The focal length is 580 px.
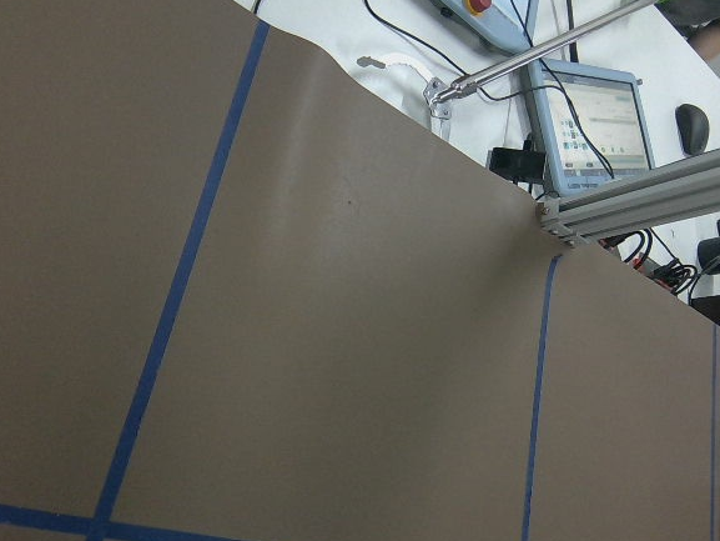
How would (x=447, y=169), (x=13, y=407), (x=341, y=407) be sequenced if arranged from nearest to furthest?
(x=13, y=407) → (x=341, y=407) → (x=447, y=169)

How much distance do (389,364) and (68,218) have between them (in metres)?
0.28

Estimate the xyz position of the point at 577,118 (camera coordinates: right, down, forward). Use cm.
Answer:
(32.3, -22.7, 87.2)

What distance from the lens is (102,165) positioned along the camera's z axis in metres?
0.39

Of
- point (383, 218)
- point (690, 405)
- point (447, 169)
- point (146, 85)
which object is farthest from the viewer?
point (690, 405)

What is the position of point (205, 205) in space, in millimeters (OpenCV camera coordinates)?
(-114, -48, 426)

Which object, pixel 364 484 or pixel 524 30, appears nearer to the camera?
pixel 364 484

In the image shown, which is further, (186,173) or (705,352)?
(705,352)

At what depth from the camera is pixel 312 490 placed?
43.8 centimetres

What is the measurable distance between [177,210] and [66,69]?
115mm

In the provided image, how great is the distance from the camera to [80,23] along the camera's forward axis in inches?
15.55

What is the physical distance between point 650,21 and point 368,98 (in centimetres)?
92.7

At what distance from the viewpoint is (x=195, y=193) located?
424 mm

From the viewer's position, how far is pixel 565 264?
68.3 centimetres

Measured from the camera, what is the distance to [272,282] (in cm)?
44.9

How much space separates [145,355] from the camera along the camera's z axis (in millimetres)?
382

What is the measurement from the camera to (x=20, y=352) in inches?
13.37

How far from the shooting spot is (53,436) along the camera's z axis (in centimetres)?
34.2

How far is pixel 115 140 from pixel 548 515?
1.744 feet

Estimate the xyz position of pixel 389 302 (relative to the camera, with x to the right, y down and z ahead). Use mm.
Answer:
(27, 29, 515)

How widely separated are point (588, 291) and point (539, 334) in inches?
4.49

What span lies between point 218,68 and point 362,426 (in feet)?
1.01

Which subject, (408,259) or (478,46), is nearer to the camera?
(408,259)
